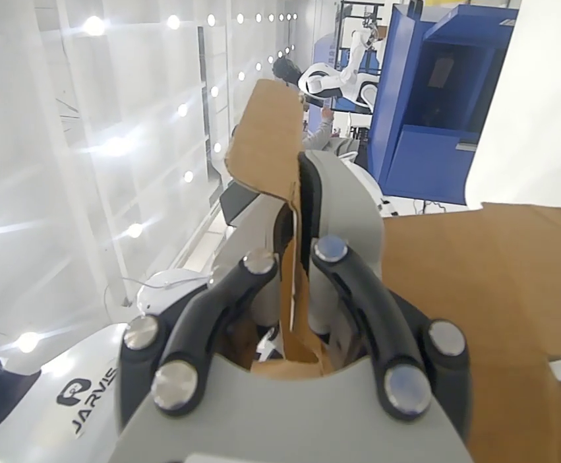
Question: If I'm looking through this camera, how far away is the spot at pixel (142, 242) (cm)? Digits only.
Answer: 525.0

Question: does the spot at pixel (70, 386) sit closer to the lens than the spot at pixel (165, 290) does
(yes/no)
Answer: yes

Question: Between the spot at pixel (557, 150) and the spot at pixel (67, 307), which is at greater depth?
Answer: spot at pixel (67, 307)

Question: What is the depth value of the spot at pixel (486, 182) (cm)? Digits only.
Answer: 59.8

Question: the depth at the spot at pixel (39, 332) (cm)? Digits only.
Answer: 398.4

